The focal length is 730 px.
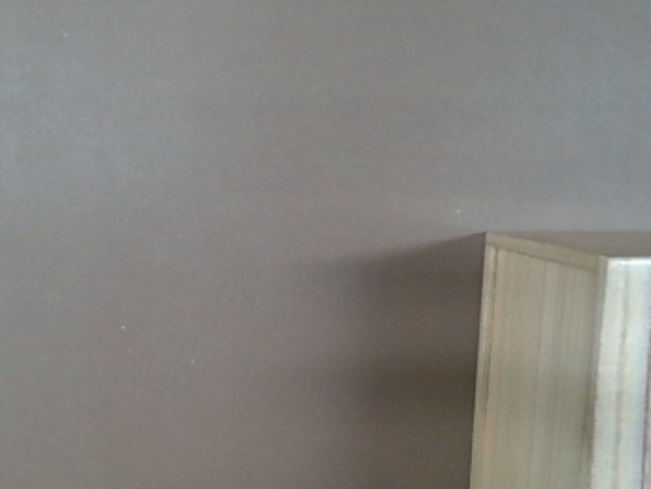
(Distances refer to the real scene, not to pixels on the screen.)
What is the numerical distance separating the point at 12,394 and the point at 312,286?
0.918 ft

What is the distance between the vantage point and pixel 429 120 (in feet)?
2.041

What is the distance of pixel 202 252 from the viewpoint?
0.610 meters

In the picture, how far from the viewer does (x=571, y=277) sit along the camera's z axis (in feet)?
1.535

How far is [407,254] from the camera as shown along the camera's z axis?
62.9 cm

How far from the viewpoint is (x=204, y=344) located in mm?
616

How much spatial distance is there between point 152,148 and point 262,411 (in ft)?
0.802

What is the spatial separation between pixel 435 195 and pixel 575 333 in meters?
0.201

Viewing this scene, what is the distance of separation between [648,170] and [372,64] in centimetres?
25.0

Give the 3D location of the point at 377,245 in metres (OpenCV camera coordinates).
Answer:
(0.043, 0.002, 0.625)

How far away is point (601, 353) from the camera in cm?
42.9

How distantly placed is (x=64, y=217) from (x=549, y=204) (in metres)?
0.410

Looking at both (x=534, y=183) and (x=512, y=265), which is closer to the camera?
(x=512, y=265)

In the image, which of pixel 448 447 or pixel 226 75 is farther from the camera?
pixel 448 447

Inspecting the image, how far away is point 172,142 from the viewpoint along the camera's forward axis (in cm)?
60.1

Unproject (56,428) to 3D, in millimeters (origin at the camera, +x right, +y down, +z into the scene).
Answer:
(-237, 162, 608)

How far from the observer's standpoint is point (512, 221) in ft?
2.085

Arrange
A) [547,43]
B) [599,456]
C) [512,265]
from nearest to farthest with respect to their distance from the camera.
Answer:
[599,456] → [512,265] → [547,43]

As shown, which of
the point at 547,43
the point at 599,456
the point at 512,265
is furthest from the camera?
the point at 547,43

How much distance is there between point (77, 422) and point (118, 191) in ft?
0.677

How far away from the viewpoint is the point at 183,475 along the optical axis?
0.622 metres

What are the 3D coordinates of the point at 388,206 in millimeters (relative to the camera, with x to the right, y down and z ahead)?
(52, -31, 624)

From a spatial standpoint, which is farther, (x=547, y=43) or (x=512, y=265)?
(x=547, y=43)
